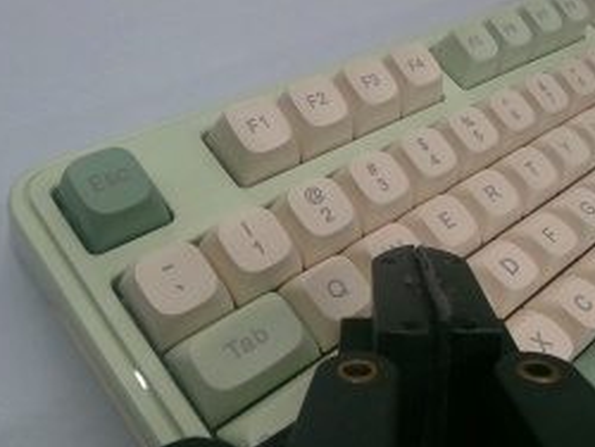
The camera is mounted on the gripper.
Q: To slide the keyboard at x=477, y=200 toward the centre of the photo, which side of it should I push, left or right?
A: right
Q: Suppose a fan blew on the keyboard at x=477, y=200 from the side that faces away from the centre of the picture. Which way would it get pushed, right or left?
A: left
